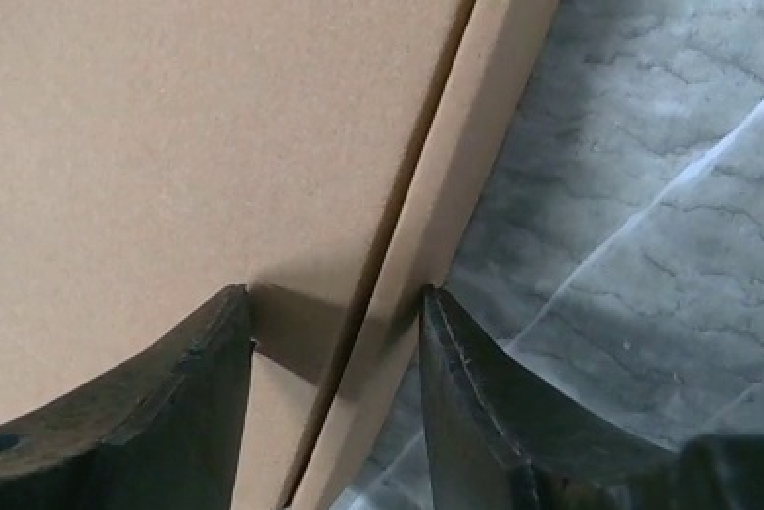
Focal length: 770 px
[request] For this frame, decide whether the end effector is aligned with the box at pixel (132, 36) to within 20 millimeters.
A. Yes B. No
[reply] B. No
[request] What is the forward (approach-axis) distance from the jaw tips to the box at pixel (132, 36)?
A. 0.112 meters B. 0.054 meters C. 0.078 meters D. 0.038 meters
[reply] D. 0.038 meters
